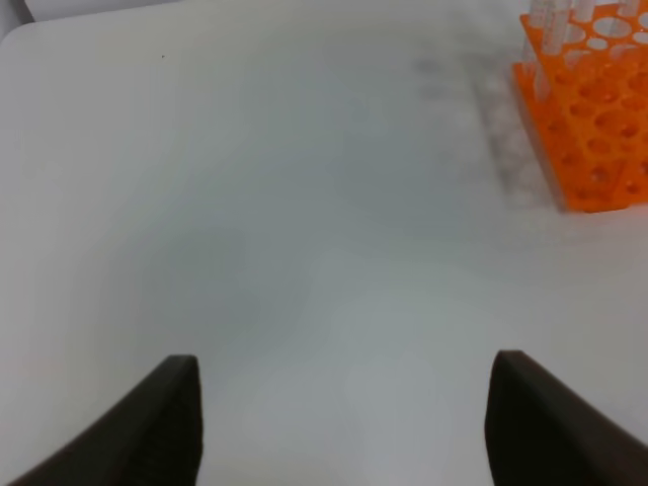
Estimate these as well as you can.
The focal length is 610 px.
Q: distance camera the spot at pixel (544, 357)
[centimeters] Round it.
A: From the lens, the spot at pixel (544, 357) is about 31 centimeters away.
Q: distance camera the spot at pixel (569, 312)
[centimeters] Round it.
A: From the lens, the spot at pixel (569, 312) is about 33 centimeters away.
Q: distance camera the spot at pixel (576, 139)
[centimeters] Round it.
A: From the lens, the spot at pixel (576, 139) is about 34 centimeters away.
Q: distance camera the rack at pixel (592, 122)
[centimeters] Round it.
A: From the lens, the rack at pixel (592, 122) is about 34 centimeters away.
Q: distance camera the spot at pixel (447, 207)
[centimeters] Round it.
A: From the lens, the spot at pixel (447, 207) is about 38 centimeters away.
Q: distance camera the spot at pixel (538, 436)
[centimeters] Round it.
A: From the lens, the spot at pixel (538, 436) is about 10 centimeters away.
